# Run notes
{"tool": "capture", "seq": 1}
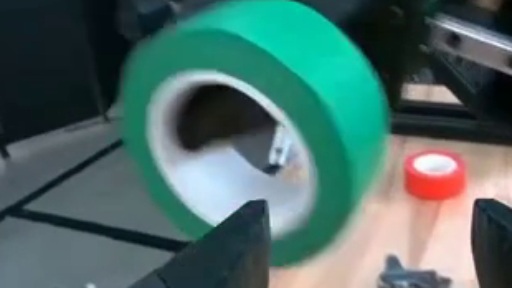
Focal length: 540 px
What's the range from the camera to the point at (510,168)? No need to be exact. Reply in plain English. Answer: 0.55 m, roughly.
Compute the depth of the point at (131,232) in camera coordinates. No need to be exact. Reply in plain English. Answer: Approximately 2.12 m.
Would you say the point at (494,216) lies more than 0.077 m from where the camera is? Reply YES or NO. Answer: YES.
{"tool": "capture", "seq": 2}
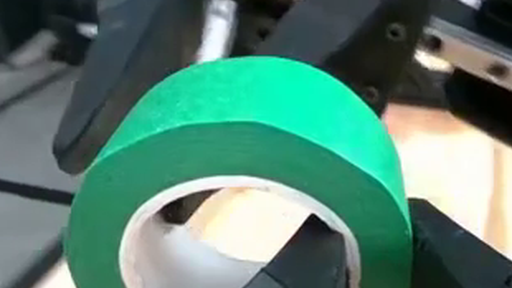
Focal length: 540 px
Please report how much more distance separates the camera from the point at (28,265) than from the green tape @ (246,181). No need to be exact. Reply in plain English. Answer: By about 0.32 m.
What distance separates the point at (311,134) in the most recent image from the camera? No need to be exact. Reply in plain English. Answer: It's about 0.09 m away.
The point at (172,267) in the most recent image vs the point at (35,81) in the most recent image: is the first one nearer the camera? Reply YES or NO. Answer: YES.
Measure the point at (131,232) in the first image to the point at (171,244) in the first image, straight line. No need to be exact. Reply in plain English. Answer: It comes to 0.20 m.
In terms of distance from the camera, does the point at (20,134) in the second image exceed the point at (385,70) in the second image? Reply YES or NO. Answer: YES.
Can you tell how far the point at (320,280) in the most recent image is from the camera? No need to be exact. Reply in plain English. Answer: Depth: 0.07 m.
